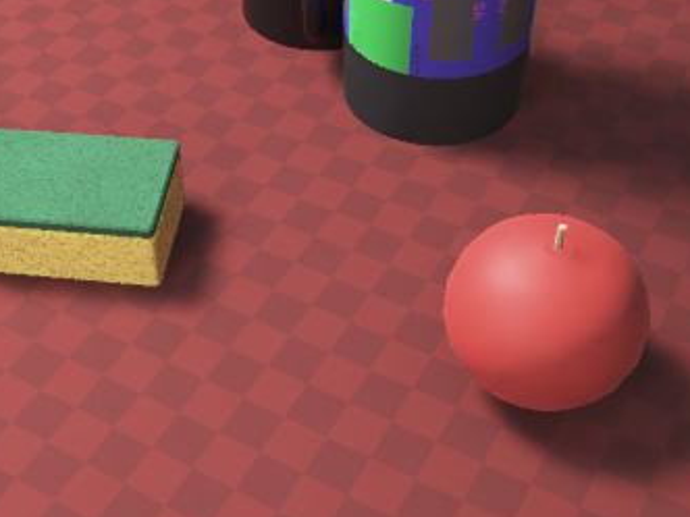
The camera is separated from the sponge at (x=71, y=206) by forty-four centimetres.
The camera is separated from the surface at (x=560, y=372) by thirty-eight centimetres.
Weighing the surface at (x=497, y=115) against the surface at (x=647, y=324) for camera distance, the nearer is the surface at (x=647, y=324).
